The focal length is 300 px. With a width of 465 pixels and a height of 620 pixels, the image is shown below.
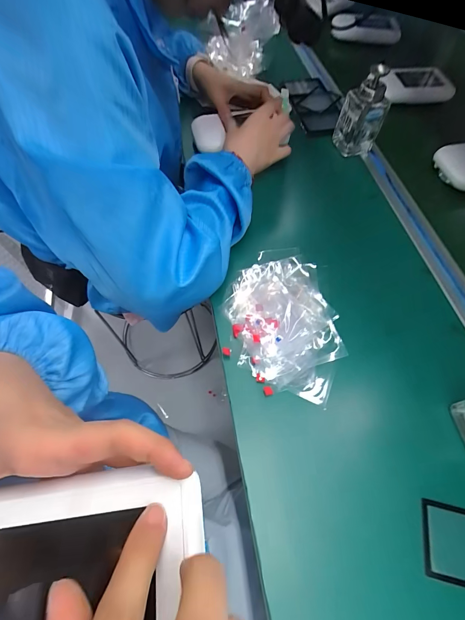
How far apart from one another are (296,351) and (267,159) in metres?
0.325

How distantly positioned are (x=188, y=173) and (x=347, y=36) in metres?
0.636

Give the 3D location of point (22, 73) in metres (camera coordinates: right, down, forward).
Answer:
(-0.173, -0.194, 0.246)

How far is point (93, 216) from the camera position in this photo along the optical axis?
27.2 centimetres

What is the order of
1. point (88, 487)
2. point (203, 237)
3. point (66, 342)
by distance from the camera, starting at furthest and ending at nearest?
point (203, 237)
point (66, 342)
point (88, 487)

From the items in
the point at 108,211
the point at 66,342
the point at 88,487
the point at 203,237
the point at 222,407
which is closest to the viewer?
the point at 88,487

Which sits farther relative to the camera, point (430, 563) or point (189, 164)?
point (189, 164)

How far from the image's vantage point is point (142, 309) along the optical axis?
0.344 m

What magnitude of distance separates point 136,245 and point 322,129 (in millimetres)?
499

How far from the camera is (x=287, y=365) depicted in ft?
1.092

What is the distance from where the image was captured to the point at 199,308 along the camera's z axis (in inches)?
47.76

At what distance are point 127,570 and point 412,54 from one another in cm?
127.3

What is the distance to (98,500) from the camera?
5.97 inches

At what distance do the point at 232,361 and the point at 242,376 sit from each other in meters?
0.020

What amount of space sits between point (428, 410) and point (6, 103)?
1.743ft

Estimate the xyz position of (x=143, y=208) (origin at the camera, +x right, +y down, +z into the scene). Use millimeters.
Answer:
(-86, -98, 288)

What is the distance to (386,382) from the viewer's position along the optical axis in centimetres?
40.0

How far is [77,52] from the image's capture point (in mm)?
243

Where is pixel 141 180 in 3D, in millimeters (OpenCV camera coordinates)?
(-84, -119, 276)

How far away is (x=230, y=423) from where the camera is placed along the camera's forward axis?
3.463ft

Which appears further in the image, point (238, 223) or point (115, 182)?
point (238, 223)

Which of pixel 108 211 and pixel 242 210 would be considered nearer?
pixel 108 211

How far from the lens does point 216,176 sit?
14.44 inches
